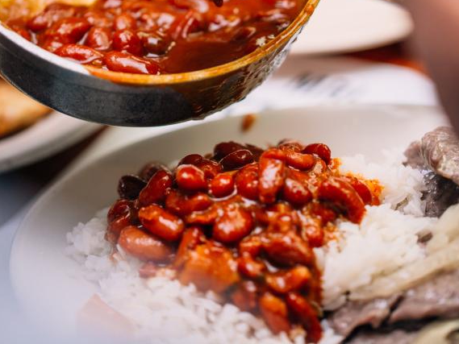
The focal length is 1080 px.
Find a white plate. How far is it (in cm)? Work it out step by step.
Pixel: (103, 173)
Edges: (10, 263), (436, 109)
Size in the image = sqrt((436 - 10)^2 + (263 - 109)^2) = 453 px
Physical size: about 22.9 cm
Distance = focal length * physical size / size in the image = 1080 * 22.9 / 453 = 54.6 cm
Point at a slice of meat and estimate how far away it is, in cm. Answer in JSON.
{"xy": [450, 297], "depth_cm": 42.2}
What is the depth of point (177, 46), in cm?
51.4
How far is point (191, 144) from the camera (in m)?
0.565
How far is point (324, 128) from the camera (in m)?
0.575
